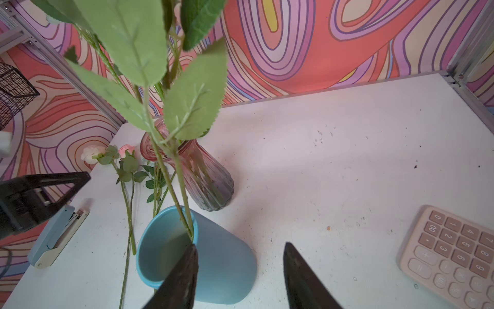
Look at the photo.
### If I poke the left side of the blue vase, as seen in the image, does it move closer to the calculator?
Yes.

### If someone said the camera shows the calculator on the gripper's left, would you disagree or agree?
Disagree.

